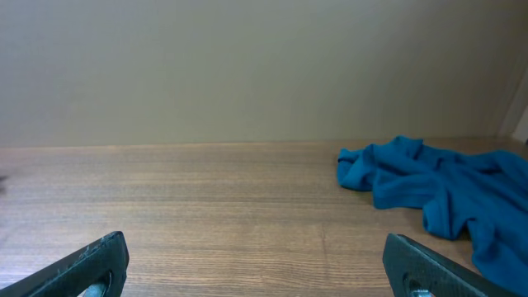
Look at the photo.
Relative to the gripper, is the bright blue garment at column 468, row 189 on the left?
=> Nope.
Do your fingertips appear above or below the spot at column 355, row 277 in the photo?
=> Above.
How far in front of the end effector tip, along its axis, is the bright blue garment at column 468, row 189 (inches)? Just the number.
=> 10.4
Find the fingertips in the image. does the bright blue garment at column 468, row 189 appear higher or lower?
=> Higher.
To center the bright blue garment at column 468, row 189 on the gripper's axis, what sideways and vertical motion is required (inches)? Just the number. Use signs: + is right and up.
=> (12.1, -5.9)
